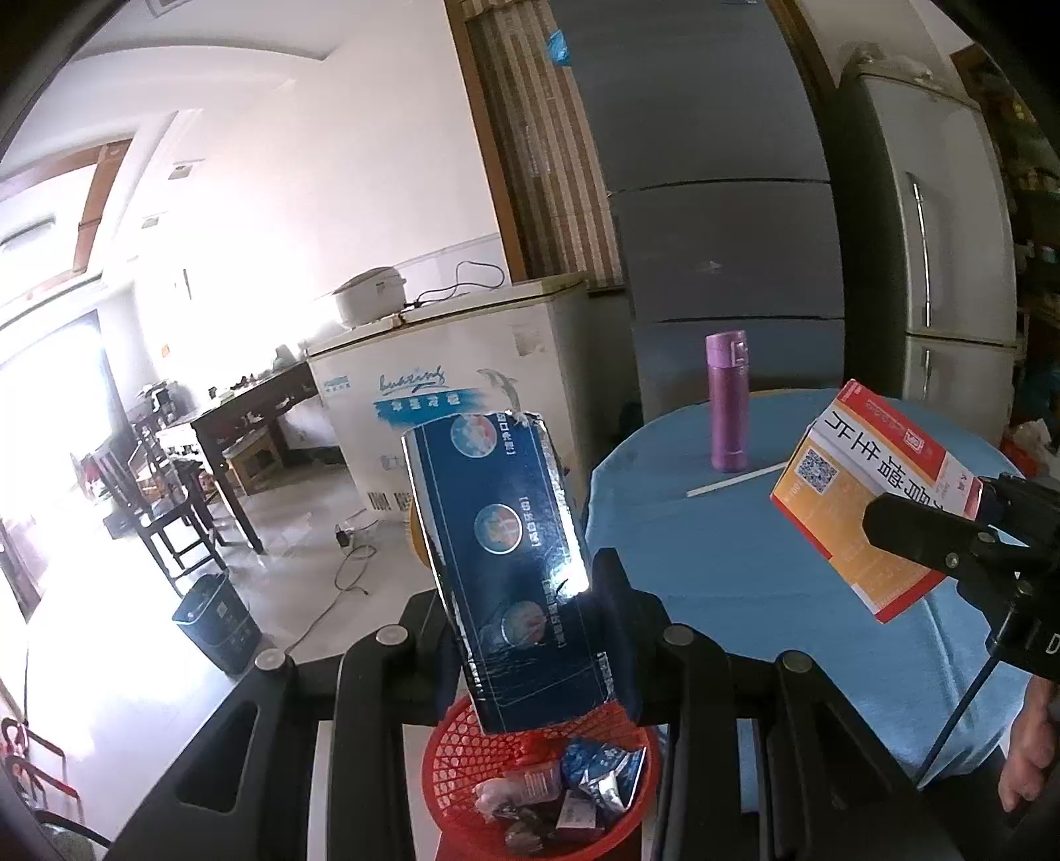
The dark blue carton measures 3.9 centimeters across.
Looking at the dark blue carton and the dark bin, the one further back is the dark bin.
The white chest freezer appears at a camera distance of 128.0 centimeters.
